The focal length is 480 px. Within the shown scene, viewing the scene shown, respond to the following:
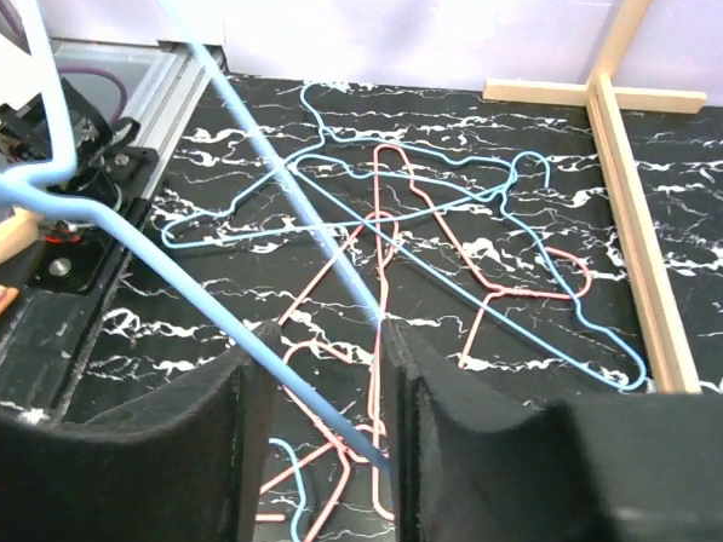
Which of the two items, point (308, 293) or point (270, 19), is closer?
point (308, 293)

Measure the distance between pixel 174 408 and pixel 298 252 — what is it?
0.41 m

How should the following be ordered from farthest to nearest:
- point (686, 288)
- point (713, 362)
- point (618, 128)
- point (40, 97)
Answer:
point (618, 128), point (686, 288), point (713, 362), point (40, 97)

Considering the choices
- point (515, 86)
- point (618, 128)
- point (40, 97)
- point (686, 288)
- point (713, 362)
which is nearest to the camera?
point (40, 97)

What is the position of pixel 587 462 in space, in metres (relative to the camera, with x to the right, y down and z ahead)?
(0.016, 0.014, 0.034)

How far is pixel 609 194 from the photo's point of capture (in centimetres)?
52.3

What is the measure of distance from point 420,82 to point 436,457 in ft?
2.08

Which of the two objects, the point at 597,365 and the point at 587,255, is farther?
the point at 587,255

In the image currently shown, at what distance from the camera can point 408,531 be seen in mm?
94

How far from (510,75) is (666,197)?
0.25 meters

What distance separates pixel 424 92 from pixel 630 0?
243 mm

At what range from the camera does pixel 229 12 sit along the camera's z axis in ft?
2.04

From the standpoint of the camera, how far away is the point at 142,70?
25.74 inches

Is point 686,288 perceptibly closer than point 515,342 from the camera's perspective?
No

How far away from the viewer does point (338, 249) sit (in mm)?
486

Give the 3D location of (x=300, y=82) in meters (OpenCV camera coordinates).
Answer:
(-0.081, -0.253, 0.639)

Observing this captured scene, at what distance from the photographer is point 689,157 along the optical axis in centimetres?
56.3

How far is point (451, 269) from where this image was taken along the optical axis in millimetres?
476

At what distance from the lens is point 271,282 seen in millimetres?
466

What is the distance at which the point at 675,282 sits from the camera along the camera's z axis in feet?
1.54

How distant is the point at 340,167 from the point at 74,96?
0.883 ft

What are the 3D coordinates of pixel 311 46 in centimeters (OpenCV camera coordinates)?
(-6.7, -30.3, 64.0)

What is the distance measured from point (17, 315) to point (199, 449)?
0.48 metres
